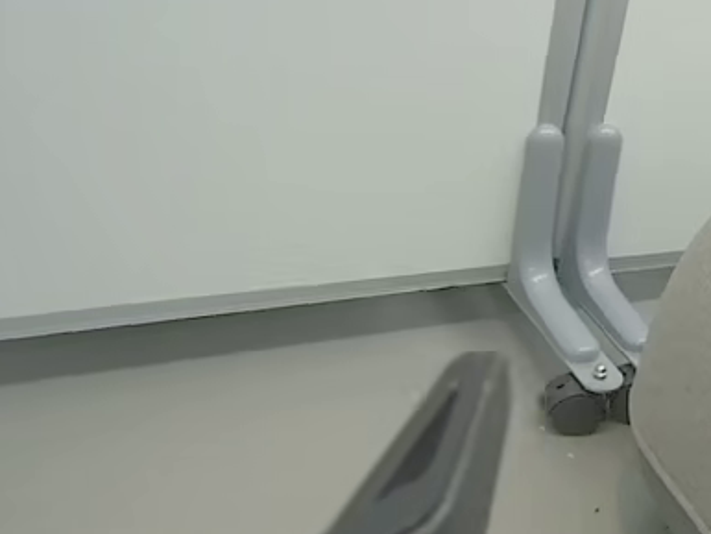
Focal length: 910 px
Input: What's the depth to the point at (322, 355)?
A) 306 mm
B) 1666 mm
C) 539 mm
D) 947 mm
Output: D) 947 mm
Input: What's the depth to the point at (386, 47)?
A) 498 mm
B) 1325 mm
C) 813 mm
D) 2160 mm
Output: C) 813 mm
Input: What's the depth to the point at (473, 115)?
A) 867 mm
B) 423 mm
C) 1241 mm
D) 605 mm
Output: A) 867 mm
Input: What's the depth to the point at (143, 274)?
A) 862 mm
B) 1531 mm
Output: A) 862 mm
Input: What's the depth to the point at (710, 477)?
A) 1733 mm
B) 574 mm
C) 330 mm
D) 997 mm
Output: B) 574 mm
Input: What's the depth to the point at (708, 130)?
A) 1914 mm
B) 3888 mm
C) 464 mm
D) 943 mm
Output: D) 943 mm
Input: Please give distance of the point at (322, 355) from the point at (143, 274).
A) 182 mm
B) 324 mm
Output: A) 182 mm
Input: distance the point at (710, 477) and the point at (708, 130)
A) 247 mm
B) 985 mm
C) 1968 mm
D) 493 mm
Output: D) 493 mm
